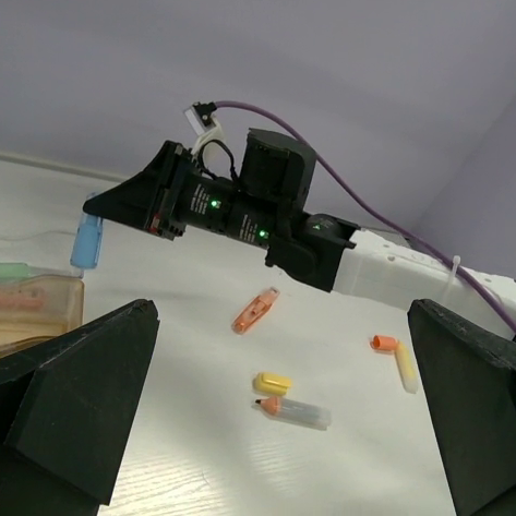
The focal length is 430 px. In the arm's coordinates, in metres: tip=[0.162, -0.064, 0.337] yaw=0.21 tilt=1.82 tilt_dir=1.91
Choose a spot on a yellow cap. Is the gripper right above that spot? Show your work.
Yellow cap: at (272, 382)
Where the gripper would land: below the image
Offset right in the image ≈ 0.121 m
Offset up in the image ≈ 0.238 m
Image right, in the arm's axes = (cos(yaw), sin(yaw)) = (cos(0.21), sin(0.21)) = (0.978, 0.208)
Image up, in the arm's axes = (-sin(yaw), cos(yaw)) = (-0.208, 0.978)
Move = offset right * image right + offset up * image up = 0.121 * (0.978, 0.208) + 0.238 * (-0.208, 0.978) = (0.069, 0.258) m
Goal = tip + move = (0.162, -0.064) + (0.069, 0.258) = (0.231, 0.194) m
Length of the move = sqrt(0.069^2 + 0.258^2) = 0.267 m
Lined up (within 0.02 m)? 0.267 >= 0.02, so no
